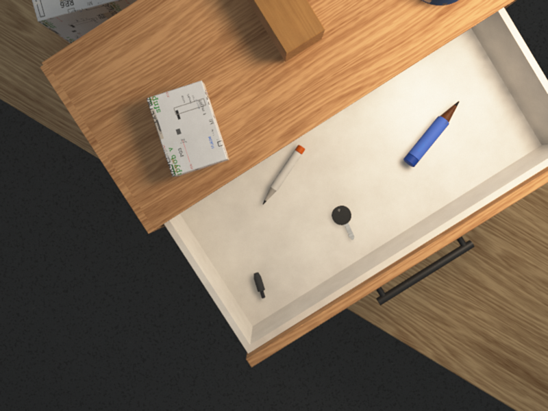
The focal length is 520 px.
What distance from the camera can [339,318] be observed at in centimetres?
177.8

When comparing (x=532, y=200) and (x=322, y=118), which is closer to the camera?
(x=322, y=118)

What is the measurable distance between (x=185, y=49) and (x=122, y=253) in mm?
1282

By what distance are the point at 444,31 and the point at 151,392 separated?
1590 millimetres

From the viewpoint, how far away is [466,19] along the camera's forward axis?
0.60 m

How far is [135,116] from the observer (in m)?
0.60

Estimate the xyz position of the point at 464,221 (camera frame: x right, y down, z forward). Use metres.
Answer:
(0.232, 0.020, 0.629)

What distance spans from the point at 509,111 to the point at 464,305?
0.51m

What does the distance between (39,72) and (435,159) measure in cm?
81.2

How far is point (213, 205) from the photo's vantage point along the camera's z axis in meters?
0.72

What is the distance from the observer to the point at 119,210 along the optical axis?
175.5cm

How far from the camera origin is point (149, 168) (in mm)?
608

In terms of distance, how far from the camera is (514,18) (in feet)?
5.66

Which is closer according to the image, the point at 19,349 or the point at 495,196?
the point at 495,196

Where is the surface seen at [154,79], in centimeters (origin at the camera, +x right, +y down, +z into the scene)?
(-13.9, -14.7, 60.2)

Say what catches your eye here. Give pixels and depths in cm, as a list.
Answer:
- key (343,218): 72.0 cm
- plug (259,284): 71.7 cm
- marker (285,171): 70.8 cm

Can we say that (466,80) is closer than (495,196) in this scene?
No

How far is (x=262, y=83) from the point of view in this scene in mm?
603
